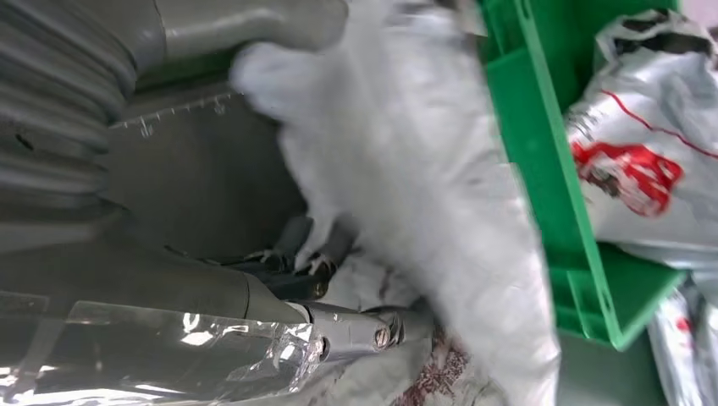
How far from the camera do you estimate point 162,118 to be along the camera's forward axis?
247 millimetres

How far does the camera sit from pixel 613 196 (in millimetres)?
445

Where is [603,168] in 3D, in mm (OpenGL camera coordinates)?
(301, 47, -445)

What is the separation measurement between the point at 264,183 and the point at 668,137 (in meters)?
0.455

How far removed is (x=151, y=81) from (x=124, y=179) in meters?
0.070

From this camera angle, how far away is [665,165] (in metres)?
0.416

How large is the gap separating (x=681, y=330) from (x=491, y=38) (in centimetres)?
51.9

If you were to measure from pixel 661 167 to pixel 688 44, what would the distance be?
134mm

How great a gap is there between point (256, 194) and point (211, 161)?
0.128 ft

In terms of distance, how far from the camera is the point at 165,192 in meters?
0.247

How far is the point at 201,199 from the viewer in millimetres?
258

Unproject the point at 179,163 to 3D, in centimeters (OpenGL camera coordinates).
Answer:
(-12.4, 3.0, -25.1)

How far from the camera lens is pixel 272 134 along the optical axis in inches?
11.18

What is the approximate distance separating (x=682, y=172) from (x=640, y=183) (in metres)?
0.039

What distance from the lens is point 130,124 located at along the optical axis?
238 mm

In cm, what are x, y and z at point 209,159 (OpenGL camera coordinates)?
(-10.7, 3.4, -26.1)

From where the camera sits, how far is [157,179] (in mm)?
245

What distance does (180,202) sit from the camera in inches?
9.89
